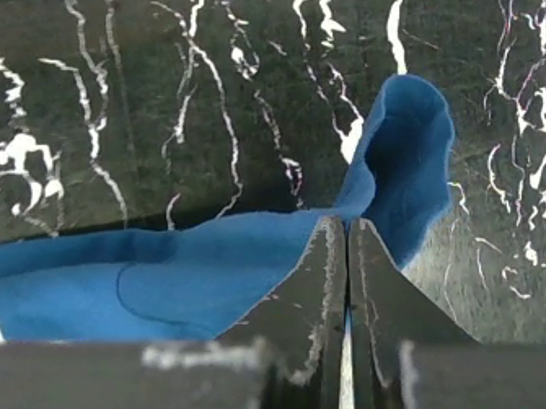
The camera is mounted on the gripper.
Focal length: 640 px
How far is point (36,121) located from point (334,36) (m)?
0.179
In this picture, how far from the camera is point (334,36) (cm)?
36.5
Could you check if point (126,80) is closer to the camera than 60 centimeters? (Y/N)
Y
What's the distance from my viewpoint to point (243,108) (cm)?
37.3
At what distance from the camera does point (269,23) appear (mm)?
368
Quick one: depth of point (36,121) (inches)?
15.1
